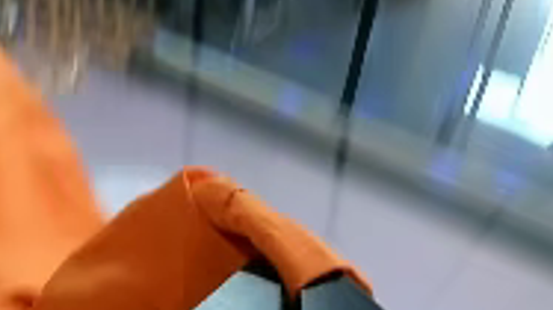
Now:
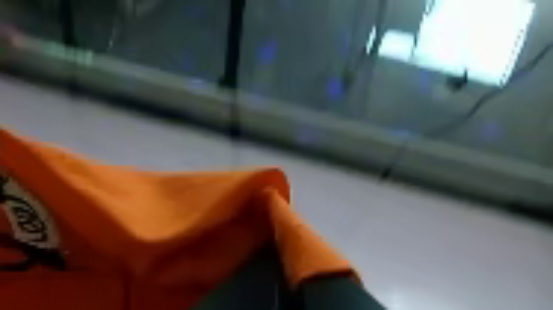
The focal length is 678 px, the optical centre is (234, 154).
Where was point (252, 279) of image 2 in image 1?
on the gripper
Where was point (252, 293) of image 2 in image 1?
on the gripper
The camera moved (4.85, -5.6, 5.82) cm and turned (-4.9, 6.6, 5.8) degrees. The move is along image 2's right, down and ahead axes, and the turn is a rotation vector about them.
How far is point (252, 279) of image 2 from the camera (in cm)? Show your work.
In image 1: it moves with the camera, so can't triangulate
Estimated depth ≈ 14.1 cm
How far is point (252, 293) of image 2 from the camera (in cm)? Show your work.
In image 1: it moves with the camera, so can't triangulate
Estimated depth ≈ 13.2 cm
